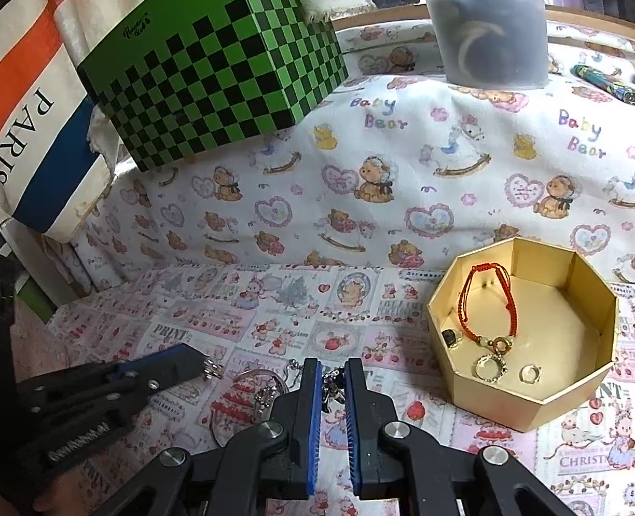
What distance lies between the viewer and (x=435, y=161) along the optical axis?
193mm

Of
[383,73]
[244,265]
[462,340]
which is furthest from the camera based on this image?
[244,265]

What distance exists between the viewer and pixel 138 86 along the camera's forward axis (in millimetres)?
190

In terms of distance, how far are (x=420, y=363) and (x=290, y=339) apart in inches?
4.01

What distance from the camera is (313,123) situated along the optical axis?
8.04 inches

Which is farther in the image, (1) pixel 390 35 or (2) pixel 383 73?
(2) pixel 383 73

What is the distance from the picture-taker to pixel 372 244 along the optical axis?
26.3cm

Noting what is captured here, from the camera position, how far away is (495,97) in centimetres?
14.8

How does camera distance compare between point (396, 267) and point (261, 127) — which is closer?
point (261, 127)

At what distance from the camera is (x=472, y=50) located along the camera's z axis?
0.488 feet

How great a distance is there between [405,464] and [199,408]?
0.198 m

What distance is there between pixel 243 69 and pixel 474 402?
234 mm

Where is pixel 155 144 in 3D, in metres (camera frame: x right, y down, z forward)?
(-0.136, -0.098, 0.232)

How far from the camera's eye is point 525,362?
0.528 feet

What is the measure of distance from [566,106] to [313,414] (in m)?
0.204

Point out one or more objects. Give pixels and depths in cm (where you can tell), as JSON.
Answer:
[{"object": "red cord bracelet", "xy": [487, 298]}, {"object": "gold octagonal cardboard box", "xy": [529, 405], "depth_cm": 11.5}, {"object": "pink printed cloth", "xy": [617, 454]}, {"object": "lidded translucent plastic tub", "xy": [487, 23]}]

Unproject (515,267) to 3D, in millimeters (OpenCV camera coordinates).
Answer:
(150, 4, 209)

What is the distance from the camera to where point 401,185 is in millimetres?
212
